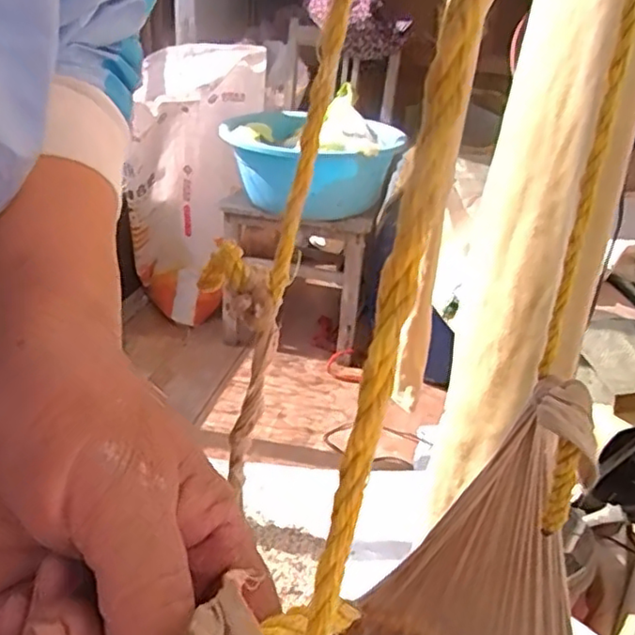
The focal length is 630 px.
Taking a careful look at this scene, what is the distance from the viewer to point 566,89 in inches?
13.04

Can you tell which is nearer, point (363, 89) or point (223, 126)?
point (223, 126)

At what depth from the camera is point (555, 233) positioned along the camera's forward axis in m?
0.355

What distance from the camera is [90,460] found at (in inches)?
5.87

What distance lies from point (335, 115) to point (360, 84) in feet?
1.060

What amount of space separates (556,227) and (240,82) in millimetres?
1640

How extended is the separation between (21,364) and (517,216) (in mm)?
286

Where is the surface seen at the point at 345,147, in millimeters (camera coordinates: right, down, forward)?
(74, -457, 1693)

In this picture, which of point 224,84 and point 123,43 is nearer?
point 123,43

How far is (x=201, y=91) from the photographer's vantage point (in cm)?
173.1

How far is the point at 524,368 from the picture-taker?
0.391 meters

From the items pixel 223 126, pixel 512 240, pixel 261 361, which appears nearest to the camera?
pixel 261 361

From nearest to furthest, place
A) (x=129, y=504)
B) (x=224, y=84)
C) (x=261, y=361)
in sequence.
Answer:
(x=129, y=504)
(x=261, y=361)
(x=224, y=84)

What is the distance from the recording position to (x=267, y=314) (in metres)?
0.198

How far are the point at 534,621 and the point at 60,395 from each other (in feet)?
0.967

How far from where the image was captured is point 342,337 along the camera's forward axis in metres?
1.831

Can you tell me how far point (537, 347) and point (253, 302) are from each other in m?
0.237

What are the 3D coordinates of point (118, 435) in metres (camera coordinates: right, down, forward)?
(-0.049, 0.029, 0.156)

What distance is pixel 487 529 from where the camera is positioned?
32.2cm

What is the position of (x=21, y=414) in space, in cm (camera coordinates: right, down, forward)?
(-7.5, 2.5, 15.9)

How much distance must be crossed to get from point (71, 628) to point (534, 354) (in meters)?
0.307

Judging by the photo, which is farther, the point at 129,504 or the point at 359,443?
the point at 129,504

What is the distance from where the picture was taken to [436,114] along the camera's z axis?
82 mm
